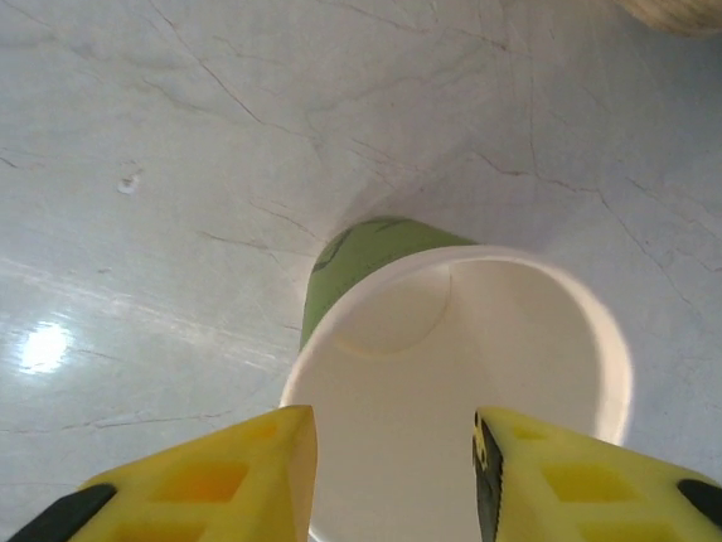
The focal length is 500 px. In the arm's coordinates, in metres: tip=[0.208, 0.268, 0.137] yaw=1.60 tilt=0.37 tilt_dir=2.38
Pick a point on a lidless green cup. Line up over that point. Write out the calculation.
Lidless green cup: at (431, 325)
Going straight down, the gripper lands at: (317, 274)
Offset right in the picture ~ 0.045 m
Offset up in the picture ~ -0.023 m
Picture right, in the arm's axes = (cos(yaw), sin(yaw)) = (cos(1.60), sin(1.60)) = (-0.029, 1.000)
Picture up, in the arm's axes = (-sin(yaw), cos(yaw)) = (-1.000, -0.029)
Move = offset right * picture right + offset up * picture up = 0.045 * (-0.029, 1.000) + (-0.023) * (-1.000, -0.029) = (0.022, 0.046) m
Target = tip + move = (0.208, 0.268) + (0.022, 0.046) = (0.230, 0.314) m
Distance to move = sqrt(0.022**2 + 0.046**2) = 0.051 m
Lined up before moving (within 0.02 m)? 0.051 >= 0.02, so no
